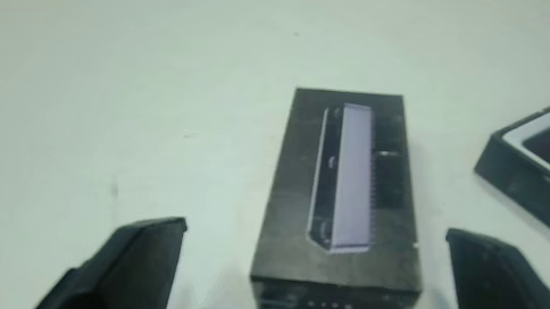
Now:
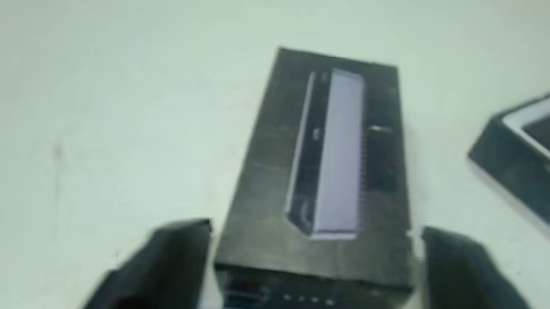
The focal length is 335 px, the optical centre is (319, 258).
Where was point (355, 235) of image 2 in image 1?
[367, 248]
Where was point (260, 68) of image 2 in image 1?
[281, 104]
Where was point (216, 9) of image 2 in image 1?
[240, 53]
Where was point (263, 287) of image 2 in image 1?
[289, 296]
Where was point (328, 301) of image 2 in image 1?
[347, 306]
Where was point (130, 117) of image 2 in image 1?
[171, 155]
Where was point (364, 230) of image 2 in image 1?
[375, 243]
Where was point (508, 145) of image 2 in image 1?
[510, 160]
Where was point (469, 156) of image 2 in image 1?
[475, 170]
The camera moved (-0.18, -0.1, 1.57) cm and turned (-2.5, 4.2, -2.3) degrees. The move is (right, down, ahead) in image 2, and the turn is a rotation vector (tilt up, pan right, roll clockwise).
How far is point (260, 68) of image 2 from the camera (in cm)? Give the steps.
Match in image 1: (281, 104)
Lens distortion: small
With the camera's turn undone = (281, 104) rotated by (2.5, -4.2, 2.3) degrees = (262, 82)
Shift in y = 82 - 68 = 14 px
Pixels from centre = 82 - 258 = -176 px
Depth = (focal length · move down - pixels from centre · move ahead) / shift = (335 · (-0.1) - (-176) · 1.57) / 14 = (-33.5 - (-276.32)) / 14 = 242.82 / 14 = 17.3 cm
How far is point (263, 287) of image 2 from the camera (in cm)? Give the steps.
Match in image 1: (289, 296)
Lens distortion: small
With the camera's turn undone = (289, 296) rotated by (2.5, -4.2, 2.3) degrees = (263, 280)
Shift in y = 280 - 287 = -7 px, too small to triangulate
Depth by eye ≈ 9.0 cm
